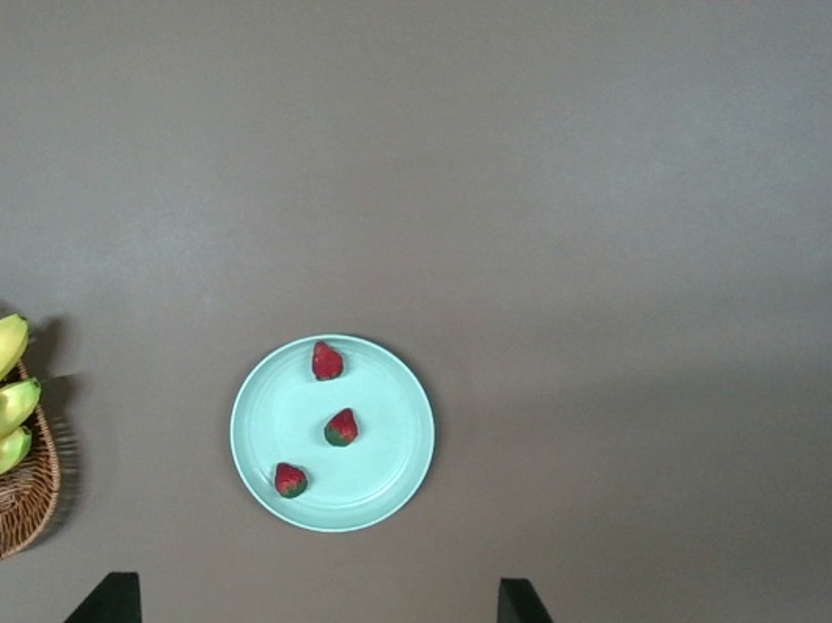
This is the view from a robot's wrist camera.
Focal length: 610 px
Q: Is the plate at [273, 416]'s width under 400 millimeters? Write 1 for yes and 0 for no.
A: 1
Q: If I'm looking through this camera, how far away is the berries at [327, 361]? No need to be exact.
A: ~581 millimeters
Q: Need depth of the plate at [273, 416] from the camera. No need to be exact.
A: ~611 millimeters
